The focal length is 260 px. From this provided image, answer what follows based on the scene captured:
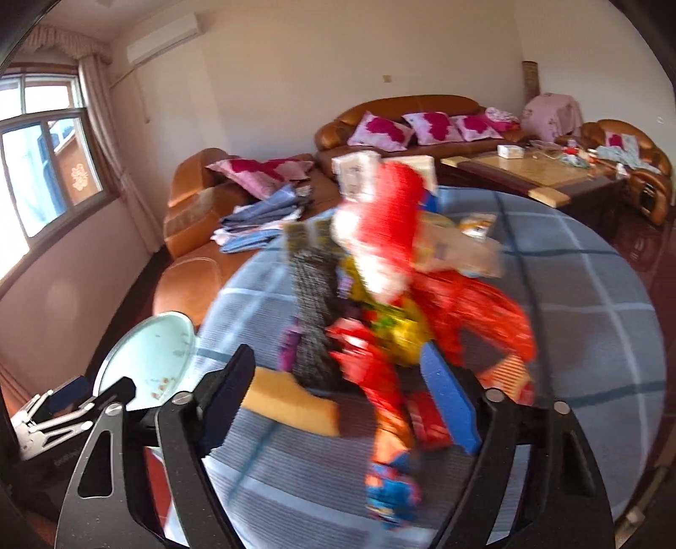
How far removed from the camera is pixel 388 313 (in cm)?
20.5

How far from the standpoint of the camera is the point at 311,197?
117.4 cm

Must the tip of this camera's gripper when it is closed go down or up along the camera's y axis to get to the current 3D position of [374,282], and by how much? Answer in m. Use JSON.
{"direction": "up", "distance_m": 0.033}

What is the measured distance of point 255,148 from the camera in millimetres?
2339

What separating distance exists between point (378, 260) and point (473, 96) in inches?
140.29

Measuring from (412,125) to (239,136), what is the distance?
5.551 ft

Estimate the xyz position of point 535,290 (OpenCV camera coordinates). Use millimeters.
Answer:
(217, 14, 220)

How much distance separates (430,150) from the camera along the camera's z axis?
5.971ft

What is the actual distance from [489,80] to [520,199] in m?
3.530

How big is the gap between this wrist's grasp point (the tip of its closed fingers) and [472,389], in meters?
0.072

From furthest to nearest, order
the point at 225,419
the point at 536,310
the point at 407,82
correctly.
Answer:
1. the point at 407,82
2. the point at 536,310
3. the point at 225,419

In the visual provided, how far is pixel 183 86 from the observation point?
1.753 metres

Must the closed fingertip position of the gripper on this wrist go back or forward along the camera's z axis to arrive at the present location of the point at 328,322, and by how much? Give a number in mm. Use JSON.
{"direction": "forward", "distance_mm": 73}

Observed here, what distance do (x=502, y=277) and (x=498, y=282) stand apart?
12mm

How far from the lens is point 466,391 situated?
72 millimetres

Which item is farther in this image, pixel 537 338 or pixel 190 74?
pixel 190 74

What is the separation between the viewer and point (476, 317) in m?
0.176

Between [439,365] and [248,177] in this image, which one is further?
[248,177]

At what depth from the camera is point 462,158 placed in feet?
4.204

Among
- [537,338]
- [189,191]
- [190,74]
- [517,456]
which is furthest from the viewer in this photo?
[190,74]

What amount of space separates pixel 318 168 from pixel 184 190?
47.60 inches

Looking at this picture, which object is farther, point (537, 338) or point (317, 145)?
point (317, 145)

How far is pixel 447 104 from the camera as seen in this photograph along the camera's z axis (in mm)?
2127

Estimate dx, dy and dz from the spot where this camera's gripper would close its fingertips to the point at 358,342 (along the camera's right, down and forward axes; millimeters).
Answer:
(15, 7, 43)

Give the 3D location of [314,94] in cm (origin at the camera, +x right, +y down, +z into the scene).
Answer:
(-19.5, -185.1, 217.6)

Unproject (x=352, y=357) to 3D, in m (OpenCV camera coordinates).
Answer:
(0.011, 0.050, 0.159)

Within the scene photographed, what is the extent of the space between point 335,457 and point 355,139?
2.293 metres
